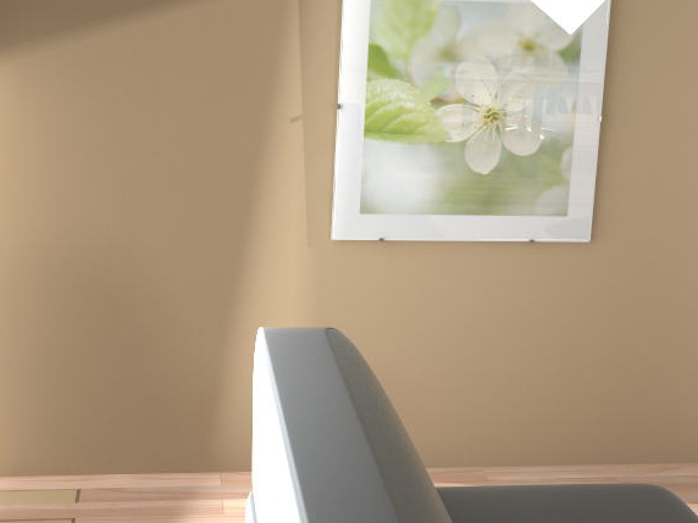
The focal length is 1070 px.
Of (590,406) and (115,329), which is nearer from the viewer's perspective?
(115,329)

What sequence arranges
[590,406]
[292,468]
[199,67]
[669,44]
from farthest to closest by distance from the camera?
1. [590,406]
2. [669,44]
3. [199,67]
4. [292,468]

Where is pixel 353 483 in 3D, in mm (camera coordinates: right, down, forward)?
(5, 310, 1583)

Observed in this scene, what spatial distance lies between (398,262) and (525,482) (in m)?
0.80

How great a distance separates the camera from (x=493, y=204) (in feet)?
10.9

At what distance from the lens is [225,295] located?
3.28m

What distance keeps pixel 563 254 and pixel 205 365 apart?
1160mm

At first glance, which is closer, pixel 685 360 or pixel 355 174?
pixel 355 174

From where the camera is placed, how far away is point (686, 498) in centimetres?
345

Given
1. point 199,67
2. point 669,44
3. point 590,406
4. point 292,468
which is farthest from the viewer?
point 590,406

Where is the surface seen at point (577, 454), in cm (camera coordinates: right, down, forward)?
(74, 61, 361)

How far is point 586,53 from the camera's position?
3215 mm

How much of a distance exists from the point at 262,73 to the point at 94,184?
591 millimetres

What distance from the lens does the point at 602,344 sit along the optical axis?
3.52 meters

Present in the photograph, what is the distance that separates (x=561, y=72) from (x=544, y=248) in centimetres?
56

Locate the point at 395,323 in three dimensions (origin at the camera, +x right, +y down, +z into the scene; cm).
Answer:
(14, 19, 339)

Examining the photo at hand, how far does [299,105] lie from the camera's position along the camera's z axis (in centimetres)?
316

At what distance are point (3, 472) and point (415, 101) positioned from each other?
1667 millimetres

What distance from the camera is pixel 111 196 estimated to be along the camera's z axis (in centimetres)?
314

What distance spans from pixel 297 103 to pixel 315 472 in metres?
1.73

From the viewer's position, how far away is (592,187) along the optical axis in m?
3.34

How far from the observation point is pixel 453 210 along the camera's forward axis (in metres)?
3.29

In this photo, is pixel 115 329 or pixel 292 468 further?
pixel 115 329
